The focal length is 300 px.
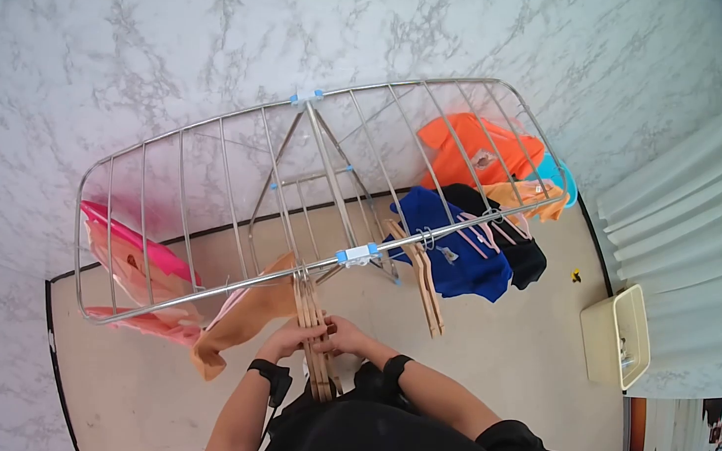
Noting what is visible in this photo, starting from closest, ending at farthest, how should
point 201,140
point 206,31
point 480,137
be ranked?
point 206,31 < point 201,140 < point 480,137

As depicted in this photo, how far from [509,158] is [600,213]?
4.099 ft

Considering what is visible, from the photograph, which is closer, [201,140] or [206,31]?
[206,31]

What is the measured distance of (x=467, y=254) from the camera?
93.2 cm

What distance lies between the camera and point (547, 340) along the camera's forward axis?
5.277 feet

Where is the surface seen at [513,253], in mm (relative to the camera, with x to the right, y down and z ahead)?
(520, 82, 936)

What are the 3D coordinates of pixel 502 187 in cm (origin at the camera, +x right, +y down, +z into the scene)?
(47.0, -13.5, 92.8)

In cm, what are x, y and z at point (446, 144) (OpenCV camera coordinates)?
(34.0, -32.7, 115.6)

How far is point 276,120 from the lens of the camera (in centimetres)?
86.3

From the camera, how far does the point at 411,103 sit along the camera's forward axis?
3.170ft

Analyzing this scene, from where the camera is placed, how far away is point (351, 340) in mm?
542

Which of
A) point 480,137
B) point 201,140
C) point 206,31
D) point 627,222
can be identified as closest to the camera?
point 206,31

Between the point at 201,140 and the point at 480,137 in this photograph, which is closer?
the point at 201,140

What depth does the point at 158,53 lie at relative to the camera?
0.491 meters

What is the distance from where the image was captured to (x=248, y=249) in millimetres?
1420

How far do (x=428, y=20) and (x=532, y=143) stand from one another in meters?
0.676

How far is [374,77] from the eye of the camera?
2.668 feet

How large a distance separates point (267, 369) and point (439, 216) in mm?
604

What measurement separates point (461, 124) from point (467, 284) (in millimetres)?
582

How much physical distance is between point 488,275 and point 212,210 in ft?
3.712

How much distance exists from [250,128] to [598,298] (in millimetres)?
2486

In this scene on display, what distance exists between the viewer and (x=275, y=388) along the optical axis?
18.51 inches
